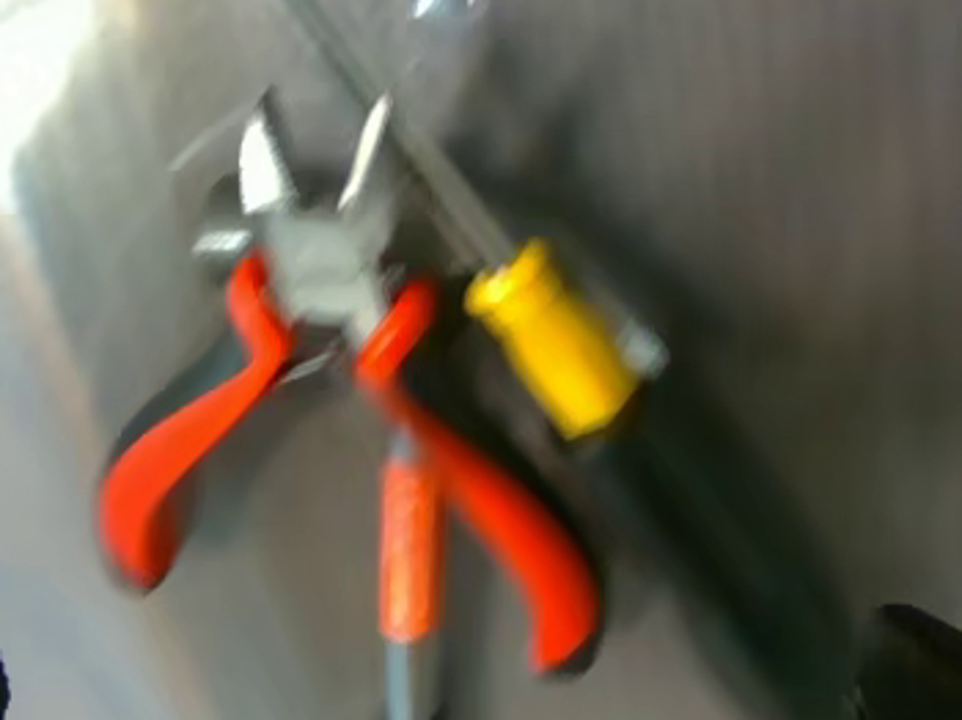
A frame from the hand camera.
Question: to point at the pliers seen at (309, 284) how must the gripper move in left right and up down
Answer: left by 1.4cm, up by 3.4cm

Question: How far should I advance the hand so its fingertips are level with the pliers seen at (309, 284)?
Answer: roughly 3.1cm

